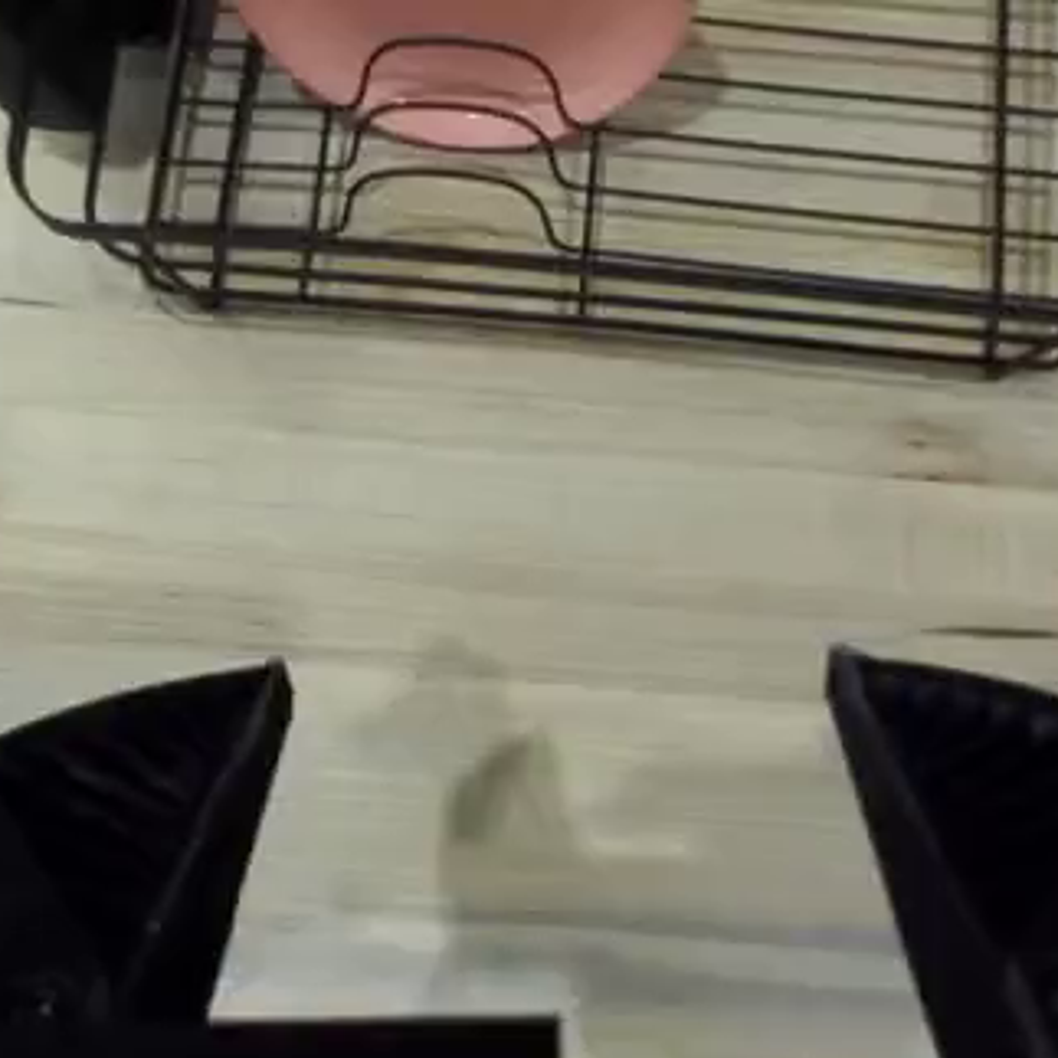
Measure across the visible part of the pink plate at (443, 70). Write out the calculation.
True size ≈ 14.1 cm
Opposite edges: (293, 75), (656, 75)
Apparent size = 656 - 293 = 363 px
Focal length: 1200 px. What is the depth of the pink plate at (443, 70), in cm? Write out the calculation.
Distance from the camera = focal length × true size / apparent size = 1200 × 14.1 / 363 = 46.6 cm
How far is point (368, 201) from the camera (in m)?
0.494
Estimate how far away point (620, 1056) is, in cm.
42.8
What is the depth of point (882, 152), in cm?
50.0
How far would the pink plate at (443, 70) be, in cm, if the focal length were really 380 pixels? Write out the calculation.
Distance from the camera = focal length × true size / apparent size = 380 × 14.1 / 363 = 14.8 cm
